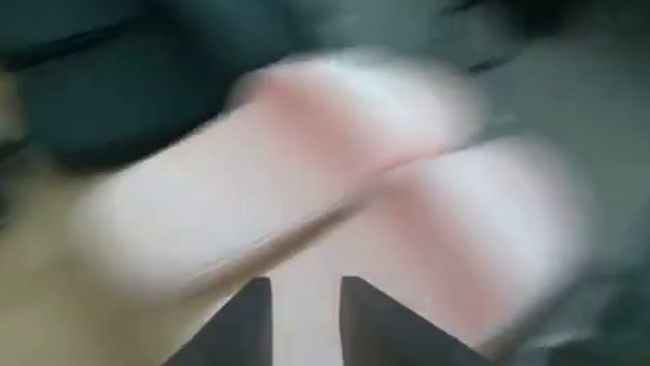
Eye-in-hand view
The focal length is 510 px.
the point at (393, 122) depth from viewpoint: 28.8 centimeters
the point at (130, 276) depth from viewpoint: 22.6 centimeters
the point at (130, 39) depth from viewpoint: 32.2 centimeters
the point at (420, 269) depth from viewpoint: 26.5 centimeters
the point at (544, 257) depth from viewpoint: 26.5 centimeters
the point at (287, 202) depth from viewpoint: 27.6 centimeters
